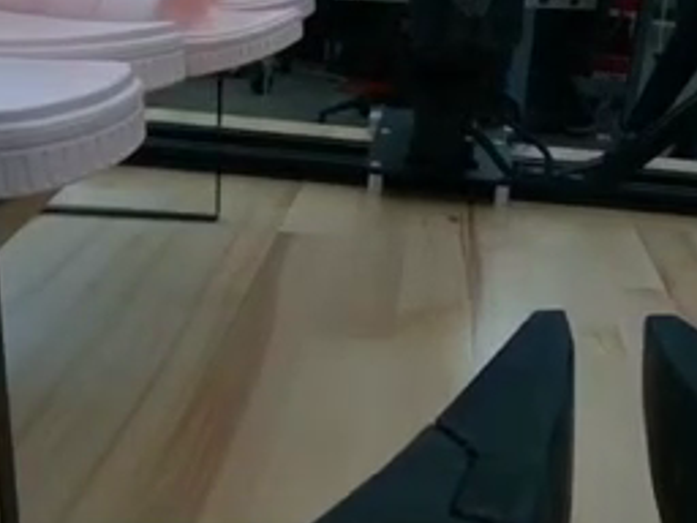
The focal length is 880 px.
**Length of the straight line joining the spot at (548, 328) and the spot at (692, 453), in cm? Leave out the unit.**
2.4

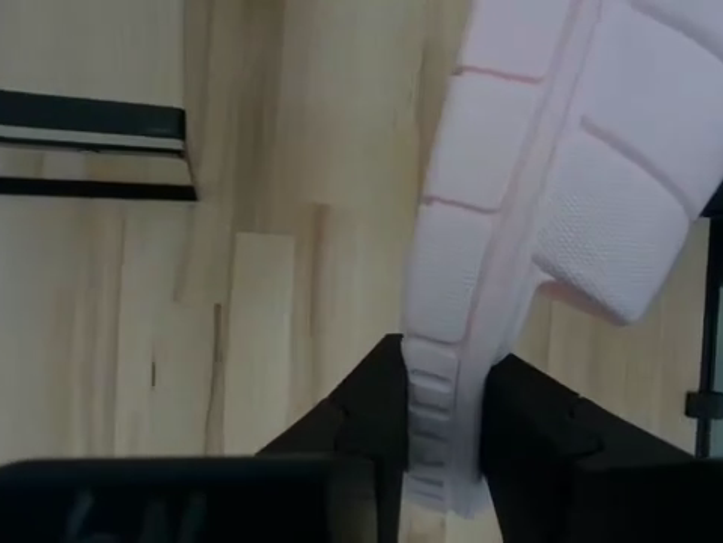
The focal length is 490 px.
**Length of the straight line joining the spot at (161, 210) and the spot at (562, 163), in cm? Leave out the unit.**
31.2

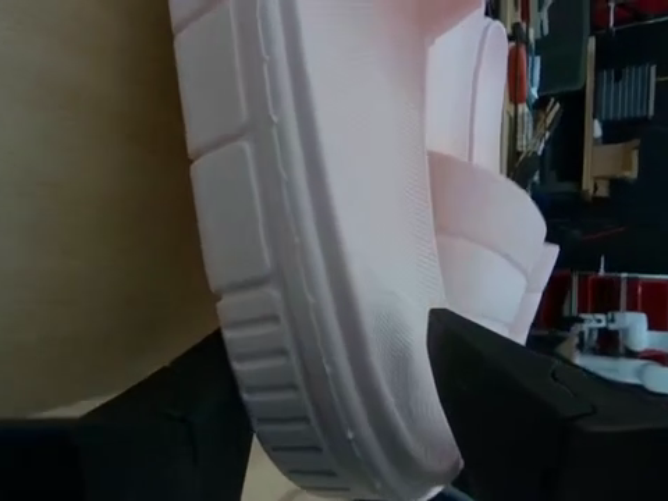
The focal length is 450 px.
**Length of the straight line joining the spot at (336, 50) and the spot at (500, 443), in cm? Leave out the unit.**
7.7

